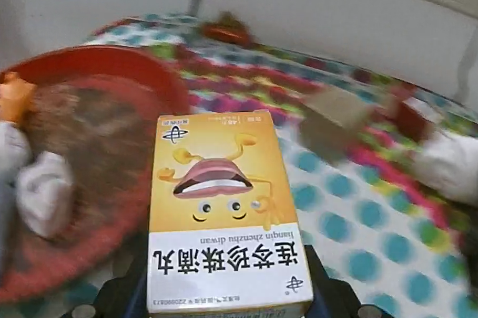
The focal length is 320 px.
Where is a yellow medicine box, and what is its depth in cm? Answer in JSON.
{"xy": [223, 216], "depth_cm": 10.8}
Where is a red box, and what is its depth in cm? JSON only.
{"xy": [408, 111], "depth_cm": 27.6}
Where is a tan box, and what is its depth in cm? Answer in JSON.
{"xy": [334, 116], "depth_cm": 24.0}
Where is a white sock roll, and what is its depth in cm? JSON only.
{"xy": [454, 166], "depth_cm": 21.0}
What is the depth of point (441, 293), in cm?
17.6
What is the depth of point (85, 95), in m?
0.35
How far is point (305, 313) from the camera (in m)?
0.10
